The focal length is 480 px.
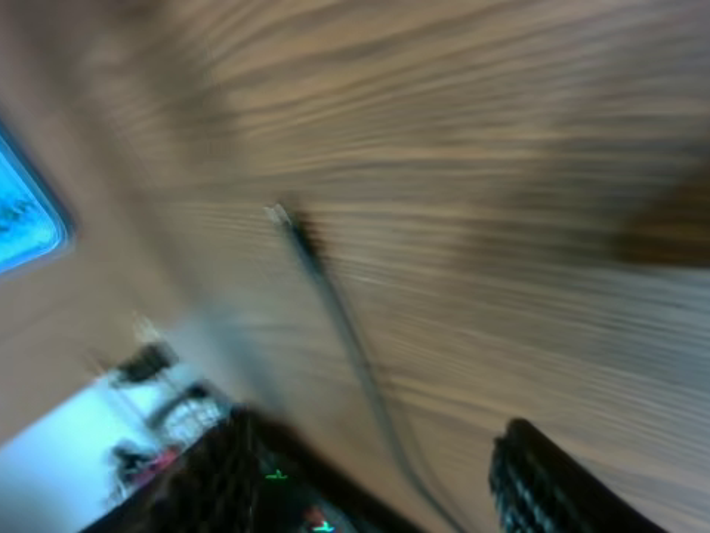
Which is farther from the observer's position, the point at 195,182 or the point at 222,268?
the point at 222,268

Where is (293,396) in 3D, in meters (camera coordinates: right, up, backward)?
(-0.047, -0.100, -0.375)

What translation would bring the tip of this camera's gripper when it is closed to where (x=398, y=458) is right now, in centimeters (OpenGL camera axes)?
(1.9, -7.7, -18.4)

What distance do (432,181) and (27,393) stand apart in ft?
3.31

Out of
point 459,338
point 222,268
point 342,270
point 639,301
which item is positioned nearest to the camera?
point 639,301

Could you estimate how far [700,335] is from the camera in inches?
3.50

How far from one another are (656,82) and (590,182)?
2.2 cm

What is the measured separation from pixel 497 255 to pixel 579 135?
0.04 m

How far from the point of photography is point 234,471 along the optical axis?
0.08 m

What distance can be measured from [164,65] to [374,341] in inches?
5.36

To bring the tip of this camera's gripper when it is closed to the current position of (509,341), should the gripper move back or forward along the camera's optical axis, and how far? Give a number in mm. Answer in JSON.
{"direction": "forward", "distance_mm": 40}

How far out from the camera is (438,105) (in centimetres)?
10.3

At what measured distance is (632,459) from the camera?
0.13m

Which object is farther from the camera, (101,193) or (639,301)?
(101,193)

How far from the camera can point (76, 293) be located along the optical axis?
2.972 ft

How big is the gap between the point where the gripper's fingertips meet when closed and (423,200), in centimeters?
6.1

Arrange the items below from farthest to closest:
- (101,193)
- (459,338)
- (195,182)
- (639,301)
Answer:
(101,193) > (195,182) > (459,338) > (639,301)

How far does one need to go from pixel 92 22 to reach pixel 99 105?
72mm

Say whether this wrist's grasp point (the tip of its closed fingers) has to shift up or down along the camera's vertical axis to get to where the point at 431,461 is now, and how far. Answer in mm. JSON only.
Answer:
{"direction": "down", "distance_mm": 65}

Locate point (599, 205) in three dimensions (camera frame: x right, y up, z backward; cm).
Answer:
(4.7, 1.2, -8.8)

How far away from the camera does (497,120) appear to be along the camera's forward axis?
9.4 centimetres

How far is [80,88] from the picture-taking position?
285 mm

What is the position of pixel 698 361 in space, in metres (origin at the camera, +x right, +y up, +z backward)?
(0.070, -0.020, -0.093)

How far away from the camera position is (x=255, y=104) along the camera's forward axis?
157 mm

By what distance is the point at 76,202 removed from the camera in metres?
0.57

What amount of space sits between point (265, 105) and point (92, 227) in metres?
0.53

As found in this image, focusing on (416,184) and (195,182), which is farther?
(195,182)
